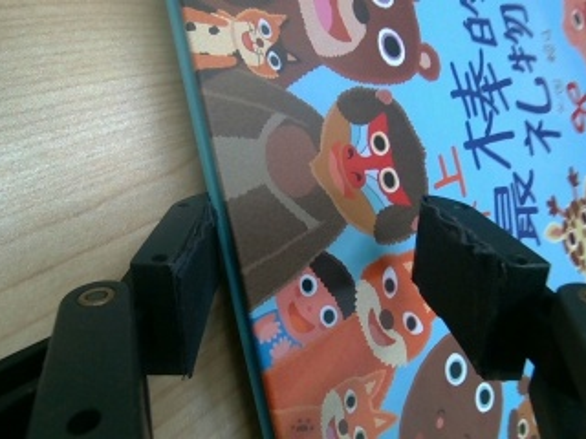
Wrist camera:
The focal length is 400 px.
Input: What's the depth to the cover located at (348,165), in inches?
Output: 3.8 in
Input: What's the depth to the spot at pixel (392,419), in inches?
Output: 3.7 in
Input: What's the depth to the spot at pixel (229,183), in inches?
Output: 3.2 in
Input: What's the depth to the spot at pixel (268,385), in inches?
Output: 3.2 in
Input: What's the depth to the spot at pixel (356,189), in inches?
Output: 3.8 in
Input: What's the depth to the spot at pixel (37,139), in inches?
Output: 3.5 in
